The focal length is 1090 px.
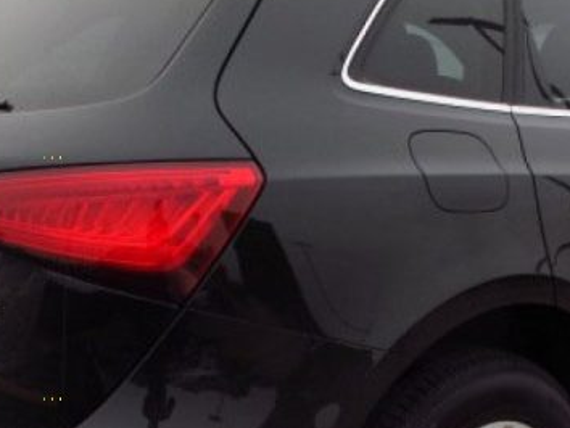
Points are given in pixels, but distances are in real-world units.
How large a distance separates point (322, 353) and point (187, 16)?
0.65m

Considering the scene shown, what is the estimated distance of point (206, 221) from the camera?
68.9 inches

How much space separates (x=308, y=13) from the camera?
6.72 ft

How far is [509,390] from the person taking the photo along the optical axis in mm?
2114

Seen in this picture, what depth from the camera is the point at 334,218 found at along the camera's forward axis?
73.2 inches

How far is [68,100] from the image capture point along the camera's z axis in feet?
6.38

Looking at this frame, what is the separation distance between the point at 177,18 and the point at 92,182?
1.28 ft

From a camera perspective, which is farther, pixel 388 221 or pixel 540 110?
pixel 540 110

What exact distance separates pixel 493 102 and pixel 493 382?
1.95 feet

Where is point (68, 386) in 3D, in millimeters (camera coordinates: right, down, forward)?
(-344, 276, 1747)

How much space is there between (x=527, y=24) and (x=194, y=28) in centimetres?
87

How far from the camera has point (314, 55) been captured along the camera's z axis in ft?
6.61

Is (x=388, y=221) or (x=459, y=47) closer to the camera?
(x=388, y=221)

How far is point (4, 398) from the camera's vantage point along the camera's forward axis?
1808 millimetres

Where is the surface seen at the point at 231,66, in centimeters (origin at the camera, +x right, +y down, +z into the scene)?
(-9, -25, 191)

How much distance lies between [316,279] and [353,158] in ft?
0.81

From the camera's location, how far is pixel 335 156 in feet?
6.28

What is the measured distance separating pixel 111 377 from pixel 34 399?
5.7 inches

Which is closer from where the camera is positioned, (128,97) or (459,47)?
(128,97)

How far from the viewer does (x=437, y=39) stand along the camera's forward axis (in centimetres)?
225

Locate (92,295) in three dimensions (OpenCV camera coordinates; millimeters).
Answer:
(-301, 129, 1734)
